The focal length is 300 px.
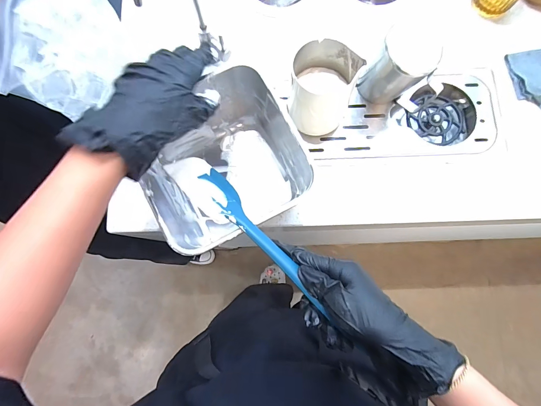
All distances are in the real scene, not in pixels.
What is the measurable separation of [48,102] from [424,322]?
129.0 centimetres

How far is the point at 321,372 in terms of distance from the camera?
0.312 m

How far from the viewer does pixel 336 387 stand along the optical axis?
28.4 cm

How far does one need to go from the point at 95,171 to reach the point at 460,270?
1.296 meters

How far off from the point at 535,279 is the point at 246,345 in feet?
4.091

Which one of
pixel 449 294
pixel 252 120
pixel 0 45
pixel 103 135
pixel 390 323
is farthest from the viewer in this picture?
pixel 449 294

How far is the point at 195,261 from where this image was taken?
117.0 centimetres

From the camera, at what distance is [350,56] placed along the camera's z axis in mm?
385

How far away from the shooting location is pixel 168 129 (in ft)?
0.822

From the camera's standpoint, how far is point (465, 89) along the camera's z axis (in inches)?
18.87

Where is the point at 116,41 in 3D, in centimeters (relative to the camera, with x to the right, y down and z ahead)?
(-17.8, -18.6, 34.4)

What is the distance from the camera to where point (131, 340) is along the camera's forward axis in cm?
111.5

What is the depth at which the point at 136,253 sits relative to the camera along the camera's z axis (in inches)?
26.59

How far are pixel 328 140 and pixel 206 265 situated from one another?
0.870 m

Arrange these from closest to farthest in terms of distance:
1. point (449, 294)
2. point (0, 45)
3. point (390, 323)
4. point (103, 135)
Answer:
1. point (103, 135)
2. point (390, 323)
3. point (0, 45)
4. point (449, 294)

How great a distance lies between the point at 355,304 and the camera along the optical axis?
0.800 feet

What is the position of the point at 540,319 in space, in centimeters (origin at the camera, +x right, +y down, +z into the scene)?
(97.2, 41.9, 106.9)

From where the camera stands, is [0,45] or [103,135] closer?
[103,135]

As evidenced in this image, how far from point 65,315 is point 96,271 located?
0.682 ft

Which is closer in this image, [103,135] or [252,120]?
[103,135]

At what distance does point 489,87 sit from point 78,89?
59.4 cm

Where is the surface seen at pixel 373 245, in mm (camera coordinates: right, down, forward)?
(410, 169, 1186)
